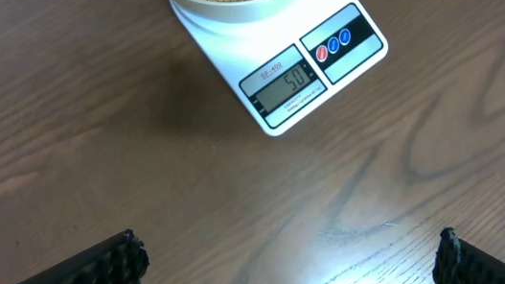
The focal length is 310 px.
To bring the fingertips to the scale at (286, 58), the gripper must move 1 cm to the left, 1 cm up and 23 cm forward.
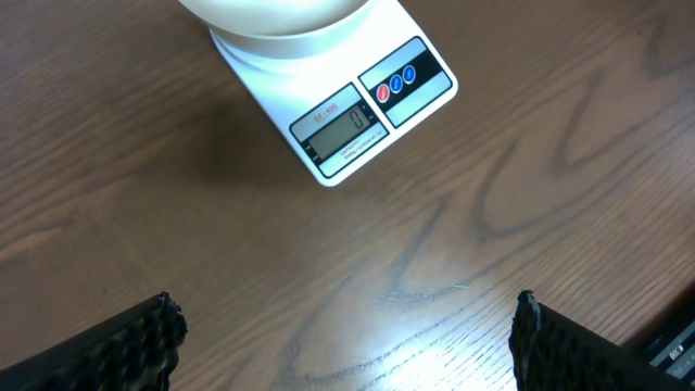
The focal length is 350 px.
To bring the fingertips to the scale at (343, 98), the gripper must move 1 cm to the left, 1 cm up and 23 cm forward.
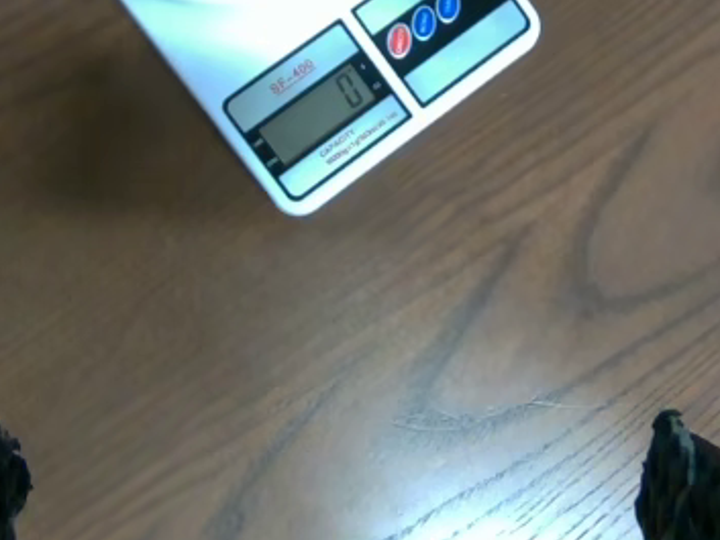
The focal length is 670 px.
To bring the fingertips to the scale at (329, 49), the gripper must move 0 cm to the left, 1 cm up and 23 cm forward.
